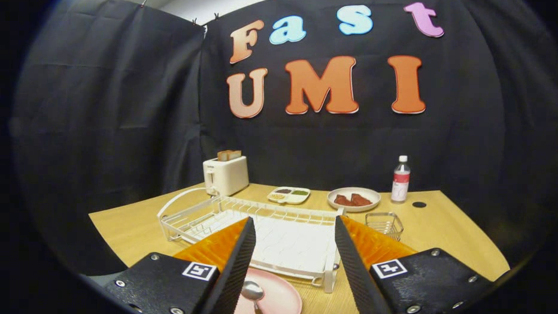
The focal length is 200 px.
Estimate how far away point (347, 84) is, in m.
0.793
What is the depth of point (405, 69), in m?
0.690
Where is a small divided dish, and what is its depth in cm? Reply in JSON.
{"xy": [288, 195], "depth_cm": 70.2}
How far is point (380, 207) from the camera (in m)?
0.552
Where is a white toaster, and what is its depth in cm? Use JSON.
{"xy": [226, 175], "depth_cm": 68.5}
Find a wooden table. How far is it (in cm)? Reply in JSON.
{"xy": [443, 233], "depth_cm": 32.3}
